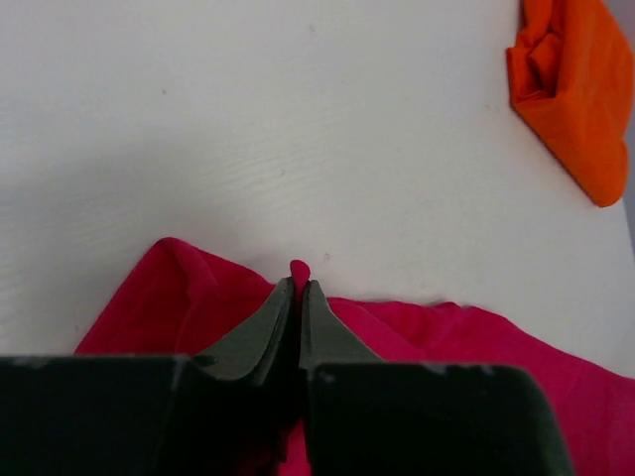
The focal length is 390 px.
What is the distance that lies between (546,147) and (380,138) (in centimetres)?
23.4

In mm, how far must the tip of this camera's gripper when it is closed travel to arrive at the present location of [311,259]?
67

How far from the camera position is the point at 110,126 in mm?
160

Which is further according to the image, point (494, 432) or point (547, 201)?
point (547, 201)

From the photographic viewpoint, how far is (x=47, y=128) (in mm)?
147

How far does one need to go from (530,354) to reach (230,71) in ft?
1.061

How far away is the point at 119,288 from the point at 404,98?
213mm

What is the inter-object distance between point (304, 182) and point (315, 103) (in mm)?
47

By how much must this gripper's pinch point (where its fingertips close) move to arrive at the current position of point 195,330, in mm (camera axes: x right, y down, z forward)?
(-44, 19, 9)

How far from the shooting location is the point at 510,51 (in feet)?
1.129

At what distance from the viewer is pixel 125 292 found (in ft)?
0.509

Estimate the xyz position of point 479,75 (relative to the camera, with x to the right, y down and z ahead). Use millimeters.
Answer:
(137, -139, 322)

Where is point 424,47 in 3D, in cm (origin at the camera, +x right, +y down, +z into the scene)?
(7.9, -14.2, 28.2)

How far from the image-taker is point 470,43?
318 millimetres

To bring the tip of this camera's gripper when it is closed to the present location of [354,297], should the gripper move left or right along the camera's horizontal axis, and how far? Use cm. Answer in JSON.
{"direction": "right", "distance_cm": 2.8}

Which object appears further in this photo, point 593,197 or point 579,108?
point 593,197

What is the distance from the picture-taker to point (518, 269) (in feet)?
1.138

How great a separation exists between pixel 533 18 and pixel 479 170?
0.162 m

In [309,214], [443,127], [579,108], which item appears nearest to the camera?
[309,214]

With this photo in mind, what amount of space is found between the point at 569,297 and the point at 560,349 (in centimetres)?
5.6

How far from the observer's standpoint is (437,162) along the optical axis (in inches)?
11.20

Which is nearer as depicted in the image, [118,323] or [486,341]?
[118,323]

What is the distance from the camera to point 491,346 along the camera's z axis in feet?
0.976

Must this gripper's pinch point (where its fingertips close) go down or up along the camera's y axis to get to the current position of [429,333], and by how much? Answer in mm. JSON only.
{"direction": "down", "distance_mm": 42}

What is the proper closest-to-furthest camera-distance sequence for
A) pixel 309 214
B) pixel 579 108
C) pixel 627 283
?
pixel 309 214 → pixel 579 108 → pixel 627 283

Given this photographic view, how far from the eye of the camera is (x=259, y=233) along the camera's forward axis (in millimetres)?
198

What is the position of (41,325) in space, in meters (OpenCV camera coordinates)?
(-0.102, 0.031, 0.144)
